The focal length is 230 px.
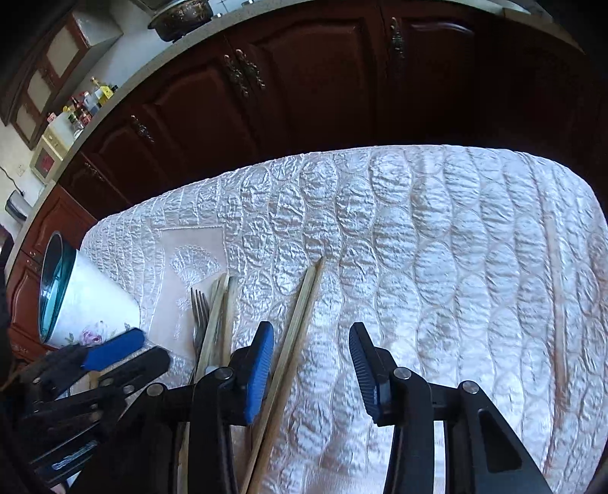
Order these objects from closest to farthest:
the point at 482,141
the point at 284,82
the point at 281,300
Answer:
the point at 281,300, the point at 284,82, the point at 482,141

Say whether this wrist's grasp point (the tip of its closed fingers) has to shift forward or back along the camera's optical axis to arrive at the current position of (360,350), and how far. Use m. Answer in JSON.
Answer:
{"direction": "back", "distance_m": 0.025}

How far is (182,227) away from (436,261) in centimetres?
23.9

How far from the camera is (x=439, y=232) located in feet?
0.484

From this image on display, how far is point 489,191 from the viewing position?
130 mm

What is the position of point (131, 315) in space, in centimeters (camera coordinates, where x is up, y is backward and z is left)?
(-5.3, -22.0, 20.9)

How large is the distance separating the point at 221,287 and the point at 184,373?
0.293ft

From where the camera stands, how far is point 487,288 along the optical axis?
13.1 cm

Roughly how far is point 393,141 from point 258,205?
66.3 centimetres

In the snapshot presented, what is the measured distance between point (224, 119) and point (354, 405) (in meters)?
0.774

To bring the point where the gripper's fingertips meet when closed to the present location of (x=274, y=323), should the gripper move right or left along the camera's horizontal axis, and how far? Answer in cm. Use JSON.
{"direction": "left", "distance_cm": 2.6}

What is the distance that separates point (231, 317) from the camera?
19.0 cm

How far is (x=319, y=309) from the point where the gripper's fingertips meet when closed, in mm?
44

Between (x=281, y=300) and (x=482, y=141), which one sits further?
(x=482, y=141)

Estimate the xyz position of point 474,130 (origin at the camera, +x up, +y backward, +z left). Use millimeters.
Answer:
(464, -521, -554)

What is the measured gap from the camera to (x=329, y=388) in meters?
0.145

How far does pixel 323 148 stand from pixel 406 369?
0.754 metres

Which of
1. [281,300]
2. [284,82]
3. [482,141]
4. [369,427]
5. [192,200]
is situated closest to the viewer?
[369,427]

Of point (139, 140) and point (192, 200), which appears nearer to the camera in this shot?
point (192, 200)

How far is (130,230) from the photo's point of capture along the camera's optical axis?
0.843 feet

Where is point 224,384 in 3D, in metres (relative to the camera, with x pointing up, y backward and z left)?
(-0.040, -0.072, 0.029)

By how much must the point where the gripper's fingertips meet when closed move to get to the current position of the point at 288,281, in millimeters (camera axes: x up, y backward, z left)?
(28, -57, 15)

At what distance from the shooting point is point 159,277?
0.783 feet

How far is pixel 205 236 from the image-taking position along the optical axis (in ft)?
0.705

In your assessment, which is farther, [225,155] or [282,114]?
[225,155]

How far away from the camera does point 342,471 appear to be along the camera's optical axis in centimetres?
11.1

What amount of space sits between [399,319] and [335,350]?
0.050 m
